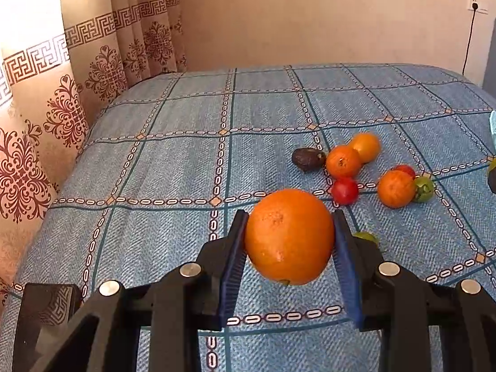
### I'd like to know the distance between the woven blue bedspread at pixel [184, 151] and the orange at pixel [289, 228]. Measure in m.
Straight line: 0.27 m.

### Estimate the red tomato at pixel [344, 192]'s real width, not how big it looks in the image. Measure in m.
About 0.03 m, judging by the image.

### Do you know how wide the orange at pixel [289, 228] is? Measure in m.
Approximately 0.03 m.

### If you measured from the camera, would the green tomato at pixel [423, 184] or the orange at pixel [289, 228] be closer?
The orange sits closer.

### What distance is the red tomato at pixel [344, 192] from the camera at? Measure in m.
0.27 m, roughly.

